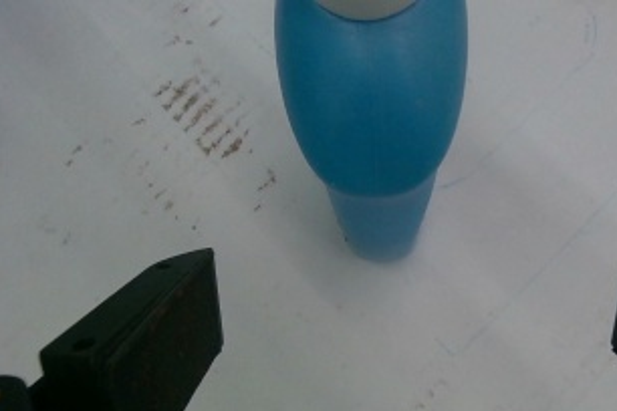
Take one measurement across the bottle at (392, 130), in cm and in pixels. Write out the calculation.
True span: about 4.4 cm
Opposite edges: (293, 130), (454, 130)
Span in pixels = 454 - 293 = 161 px
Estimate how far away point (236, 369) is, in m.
0.26
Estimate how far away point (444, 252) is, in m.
0.27
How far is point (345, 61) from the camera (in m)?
0.10
